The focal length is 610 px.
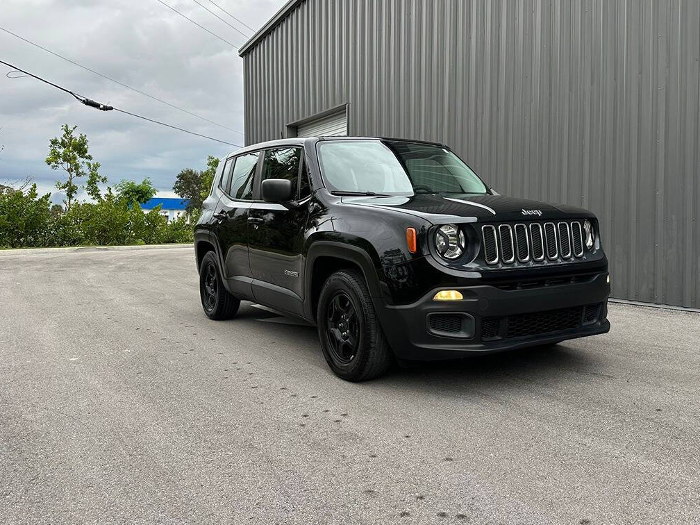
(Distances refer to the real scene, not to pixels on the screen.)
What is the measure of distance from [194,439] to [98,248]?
60.9 ft

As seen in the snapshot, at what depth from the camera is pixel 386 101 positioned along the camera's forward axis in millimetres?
12262

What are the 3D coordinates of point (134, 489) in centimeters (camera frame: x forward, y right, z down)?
(277, -94, 99)

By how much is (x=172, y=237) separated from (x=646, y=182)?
21.0m

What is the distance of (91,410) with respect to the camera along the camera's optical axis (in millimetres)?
3865

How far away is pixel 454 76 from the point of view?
34.5 ft

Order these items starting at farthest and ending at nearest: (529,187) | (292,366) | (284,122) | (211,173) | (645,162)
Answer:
(211,173)
(284,122)
(529,187)
(645,162)
(292,366)

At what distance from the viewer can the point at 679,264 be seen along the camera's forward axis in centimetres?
727

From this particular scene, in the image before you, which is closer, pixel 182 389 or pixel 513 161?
pixel 182 389

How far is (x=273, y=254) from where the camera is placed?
528 centimetres

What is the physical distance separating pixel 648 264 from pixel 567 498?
5909 mm

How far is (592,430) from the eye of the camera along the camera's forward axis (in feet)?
10.8

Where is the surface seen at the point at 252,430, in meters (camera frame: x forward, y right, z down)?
(3.44, -0.53, 0.93)

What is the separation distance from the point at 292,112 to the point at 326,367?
12.8 m

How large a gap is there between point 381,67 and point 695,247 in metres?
7.44

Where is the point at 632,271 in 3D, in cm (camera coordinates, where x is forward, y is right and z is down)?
(783, 369, 11)

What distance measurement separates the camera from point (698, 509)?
2.44 meters

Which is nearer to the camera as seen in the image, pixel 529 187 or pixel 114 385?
pixel 114 385

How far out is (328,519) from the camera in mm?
2456

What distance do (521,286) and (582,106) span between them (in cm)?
540

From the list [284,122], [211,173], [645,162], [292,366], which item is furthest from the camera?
[211,173]

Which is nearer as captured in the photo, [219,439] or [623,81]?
[219,439]

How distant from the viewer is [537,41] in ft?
29.2
